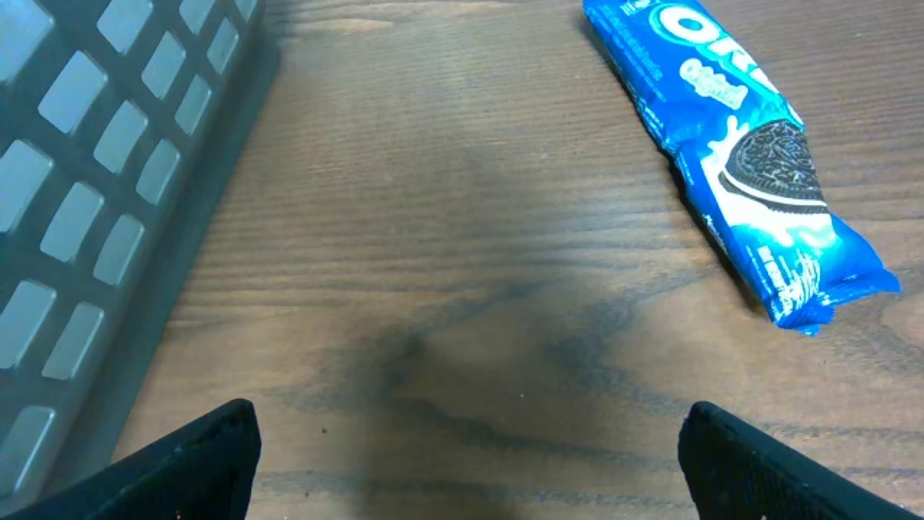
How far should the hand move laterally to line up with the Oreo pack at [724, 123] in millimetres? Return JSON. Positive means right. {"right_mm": 109}
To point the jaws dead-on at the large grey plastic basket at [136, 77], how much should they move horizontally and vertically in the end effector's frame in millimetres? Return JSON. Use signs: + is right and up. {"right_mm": -120, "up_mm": 58}
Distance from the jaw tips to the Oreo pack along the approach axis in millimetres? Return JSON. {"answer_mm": 131}
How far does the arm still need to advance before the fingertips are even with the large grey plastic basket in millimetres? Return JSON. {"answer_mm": 110}
